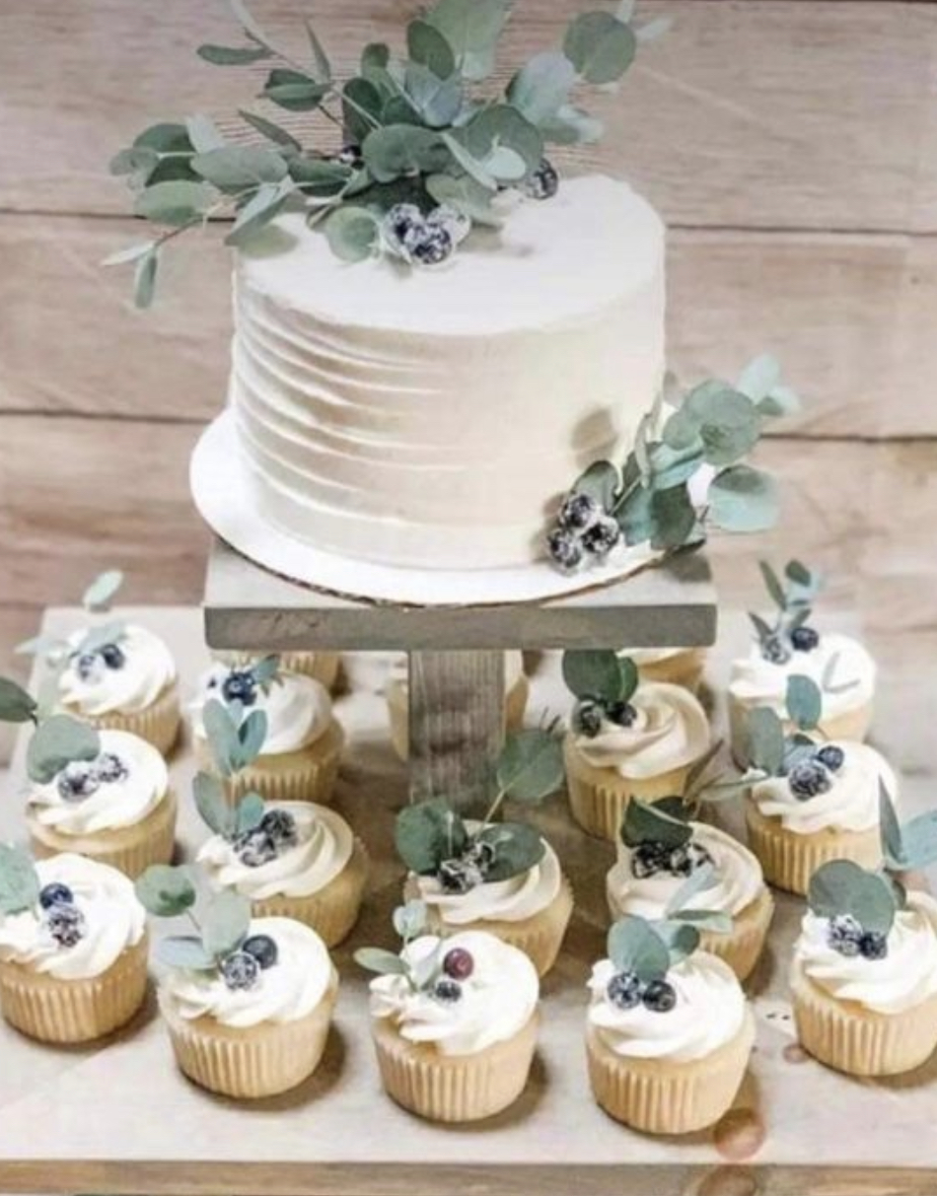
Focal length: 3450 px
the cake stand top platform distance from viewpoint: 1.53 m.
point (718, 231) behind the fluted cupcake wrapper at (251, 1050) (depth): 0.31 m.
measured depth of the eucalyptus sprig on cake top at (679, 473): 1.53 m.
